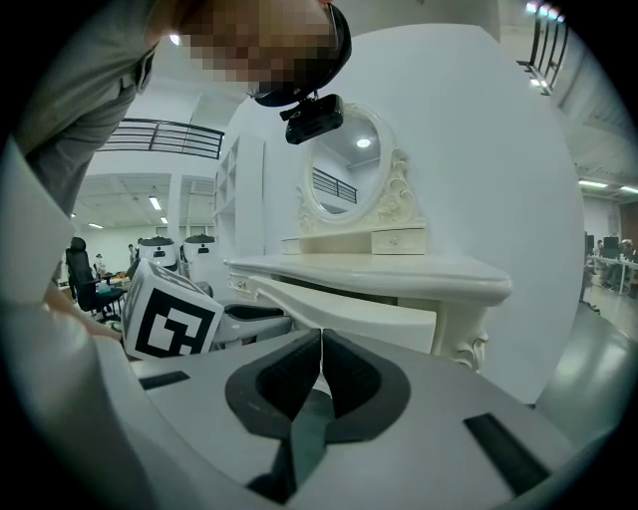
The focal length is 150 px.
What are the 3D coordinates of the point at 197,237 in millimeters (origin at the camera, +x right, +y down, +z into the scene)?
(-1861, -299, 1899)

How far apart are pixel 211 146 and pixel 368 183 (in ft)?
12.963

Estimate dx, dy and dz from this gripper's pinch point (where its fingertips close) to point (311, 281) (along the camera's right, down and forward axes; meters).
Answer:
(-0.012, -0.005, 0.192)

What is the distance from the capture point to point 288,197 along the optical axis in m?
1.031

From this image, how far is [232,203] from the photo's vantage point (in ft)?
4.209

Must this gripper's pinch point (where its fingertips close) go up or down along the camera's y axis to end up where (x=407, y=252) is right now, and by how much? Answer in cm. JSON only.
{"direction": "up", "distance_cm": 6.8}

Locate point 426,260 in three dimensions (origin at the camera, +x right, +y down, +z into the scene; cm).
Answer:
(24.5, 0.7, 31.1)

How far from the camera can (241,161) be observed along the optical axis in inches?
43.26

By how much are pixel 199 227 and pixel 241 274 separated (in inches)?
198.89

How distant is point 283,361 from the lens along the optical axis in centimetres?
6.8

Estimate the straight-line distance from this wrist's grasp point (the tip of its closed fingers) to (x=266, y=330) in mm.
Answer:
92

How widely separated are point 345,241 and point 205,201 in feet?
16.920

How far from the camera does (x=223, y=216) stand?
1.580 m

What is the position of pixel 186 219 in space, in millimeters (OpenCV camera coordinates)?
(-4070, -1146, 3617)

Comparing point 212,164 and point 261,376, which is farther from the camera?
point 212,164

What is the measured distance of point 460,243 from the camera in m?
0.419

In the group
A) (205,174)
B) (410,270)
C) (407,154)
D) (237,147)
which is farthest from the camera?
(205,174)

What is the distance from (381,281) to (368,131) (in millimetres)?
783

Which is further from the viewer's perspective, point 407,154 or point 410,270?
point 407,154

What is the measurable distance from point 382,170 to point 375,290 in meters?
0.565

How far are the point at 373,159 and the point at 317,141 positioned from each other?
1.377 feet

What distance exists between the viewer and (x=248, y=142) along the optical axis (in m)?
1.121

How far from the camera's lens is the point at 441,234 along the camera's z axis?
46.3cm

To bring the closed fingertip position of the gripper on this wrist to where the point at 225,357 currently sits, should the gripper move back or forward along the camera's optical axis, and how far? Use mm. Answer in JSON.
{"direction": "back", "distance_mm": 42}

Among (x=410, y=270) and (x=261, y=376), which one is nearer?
(x=261, y=376)

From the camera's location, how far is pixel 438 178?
44.4cm

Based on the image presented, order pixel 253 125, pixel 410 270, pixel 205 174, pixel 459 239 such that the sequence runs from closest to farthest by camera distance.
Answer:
pixel 410 270
pixel 459 239
pixel 253 125
pixel 205 174
